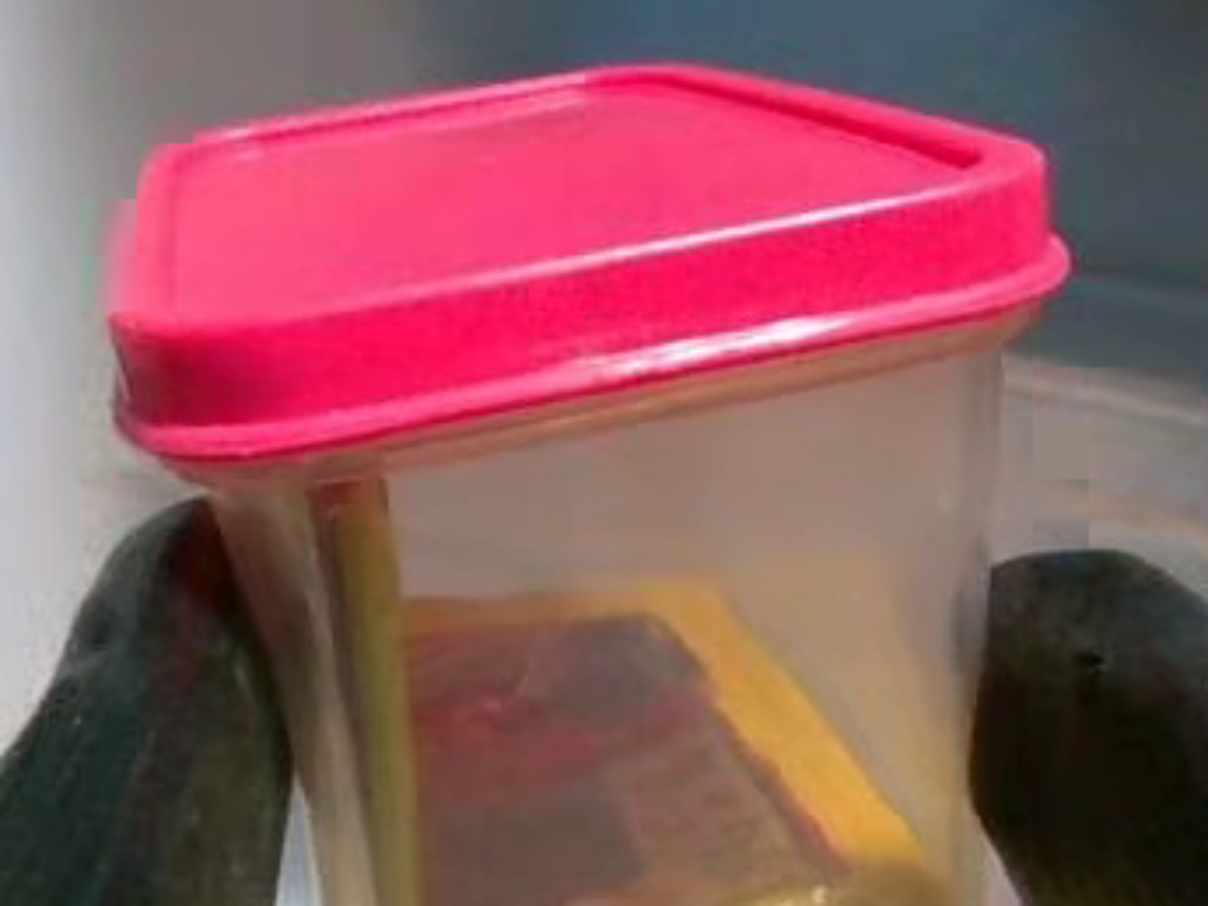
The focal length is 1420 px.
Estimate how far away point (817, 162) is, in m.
0.090
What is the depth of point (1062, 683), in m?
0.085
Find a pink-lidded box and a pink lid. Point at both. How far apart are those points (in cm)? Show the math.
Pink-lidded box: at (572, 393), depth ≈ 7.5 cm
Pink lid: at (414, 264), depth ≈ 7.9 cm
Difference across the image ≈ 1.2 cm
Depth difference = 7.9 - 7.5 = 0.4 cm
Straight-line distance = √(difference across the image² + depth difference²) = √(1.2² + 0.4²) = 1.3 cm
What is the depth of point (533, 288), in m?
0.074
